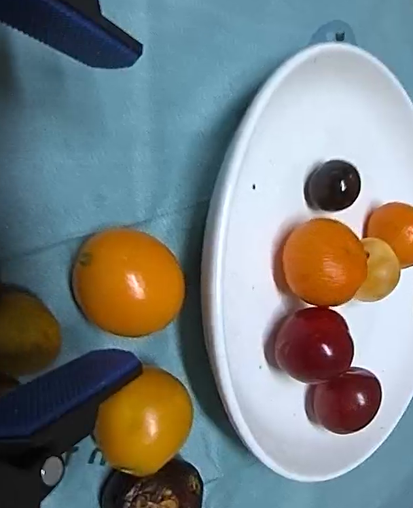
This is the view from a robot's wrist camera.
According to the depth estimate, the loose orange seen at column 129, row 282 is 131 millimeters from the camera.
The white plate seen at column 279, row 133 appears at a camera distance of 204 millimeters.
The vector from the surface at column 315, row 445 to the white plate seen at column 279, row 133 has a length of 179 millimeters.
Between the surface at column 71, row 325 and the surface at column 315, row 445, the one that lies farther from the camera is the surface at column 315, row 445.
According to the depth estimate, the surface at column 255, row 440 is 163 millimeters from the camera.
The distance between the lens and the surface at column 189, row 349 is 181 millimeters.
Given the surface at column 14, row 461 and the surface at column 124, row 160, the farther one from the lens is the surface at column 124, row 160.
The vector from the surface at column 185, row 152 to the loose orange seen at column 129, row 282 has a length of 70 millimeters.
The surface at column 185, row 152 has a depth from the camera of 175 millimeters.
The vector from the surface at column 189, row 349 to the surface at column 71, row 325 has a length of 57 millimeters.
